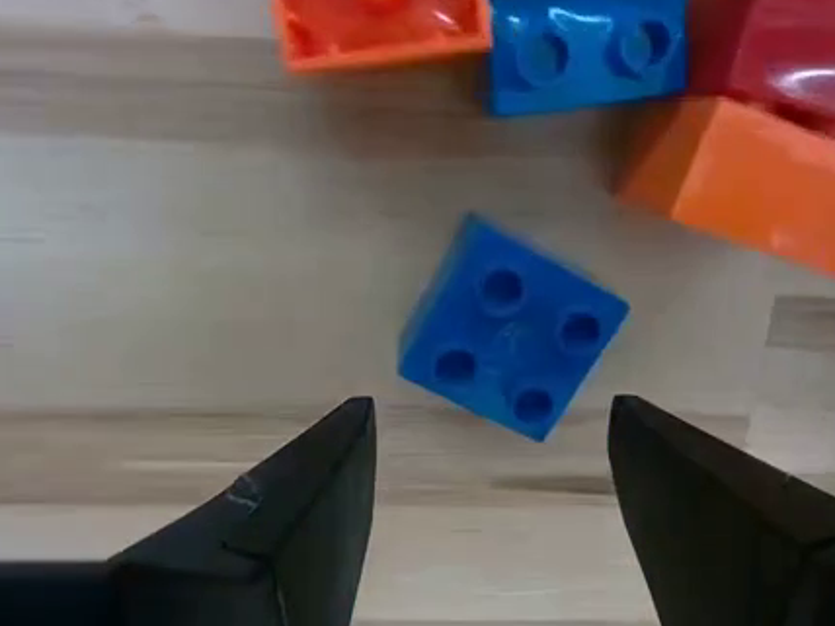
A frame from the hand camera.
<question>Does the straight-line distance between the gripper's fingertips and the red cube seen at [816, 45] exceed 5 centimetres? Answer yes or no.</question>
<answer>yes</answer>
<question>With respect to the red cube seen at [816, 45], does the blue block seen at [514, 324] appear down or up in the frame?</question>
<answer>down</answer>
<question>Which way must the orange bar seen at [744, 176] move to reach the blue block seen at [514, 324], left or right?</question>
<answer>left</answer>
<question>Quick one: in the image, is the red cube seen at [816, 45] down or up from the orange bar?</question>
<answer>up</answer>
